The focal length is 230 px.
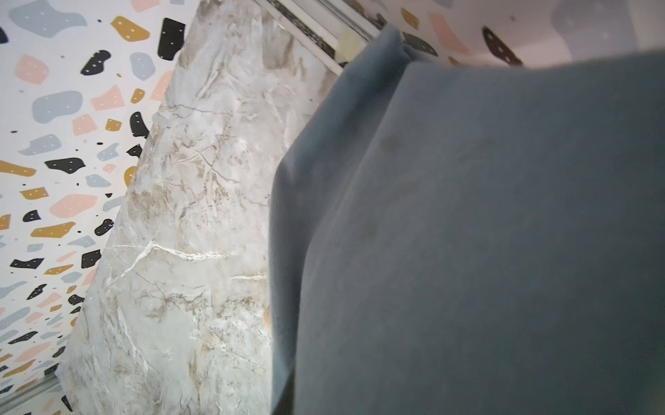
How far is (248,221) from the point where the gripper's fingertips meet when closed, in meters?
0.257

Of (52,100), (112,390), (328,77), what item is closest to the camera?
(328,77)

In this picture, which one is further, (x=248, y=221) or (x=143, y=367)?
(x=143, y=367)

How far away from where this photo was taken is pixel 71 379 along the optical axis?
2.153 feet

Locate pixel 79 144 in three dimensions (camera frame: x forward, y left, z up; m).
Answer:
(0.365, 0.389, 0.089)

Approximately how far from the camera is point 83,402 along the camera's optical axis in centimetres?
63.5

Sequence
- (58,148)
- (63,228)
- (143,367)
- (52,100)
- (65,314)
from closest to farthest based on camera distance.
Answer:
(52,100), (58,148), (63,228), (143,367), (65,314)

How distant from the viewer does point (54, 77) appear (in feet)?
0.975

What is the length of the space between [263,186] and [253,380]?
0.273 m

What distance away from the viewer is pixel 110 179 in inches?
17.26

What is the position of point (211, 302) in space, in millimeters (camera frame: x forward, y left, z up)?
(374, 185, -146)

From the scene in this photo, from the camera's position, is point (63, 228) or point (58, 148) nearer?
point (58, 148)

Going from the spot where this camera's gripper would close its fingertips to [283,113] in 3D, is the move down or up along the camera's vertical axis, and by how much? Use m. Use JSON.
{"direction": "up", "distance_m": 0.155}

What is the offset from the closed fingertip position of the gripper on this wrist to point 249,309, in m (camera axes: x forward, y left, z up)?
(0.246, 0.113, -0.092)

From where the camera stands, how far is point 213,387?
39.2 centimetres

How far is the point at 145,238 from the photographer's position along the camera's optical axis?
0.434m

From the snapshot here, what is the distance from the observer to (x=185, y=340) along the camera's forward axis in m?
0.411

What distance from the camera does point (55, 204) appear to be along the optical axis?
402 mm

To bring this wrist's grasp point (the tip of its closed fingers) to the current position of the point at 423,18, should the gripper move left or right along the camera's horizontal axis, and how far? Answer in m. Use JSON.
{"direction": "right", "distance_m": 0.082}

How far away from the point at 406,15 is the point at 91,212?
61.6 centimetres

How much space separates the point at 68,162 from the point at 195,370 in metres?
0.385

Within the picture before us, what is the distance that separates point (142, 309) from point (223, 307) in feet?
0.763

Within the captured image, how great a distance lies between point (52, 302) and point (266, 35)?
0.738 meters

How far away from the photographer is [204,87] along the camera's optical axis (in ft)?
1.104

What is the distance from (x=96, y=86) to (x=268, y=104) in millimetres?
260

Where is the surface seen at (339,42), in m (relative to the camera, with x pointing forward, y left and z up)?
(0.259, -0.013, 0.169)

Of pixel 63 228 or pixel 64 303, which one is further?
pixel 64 303
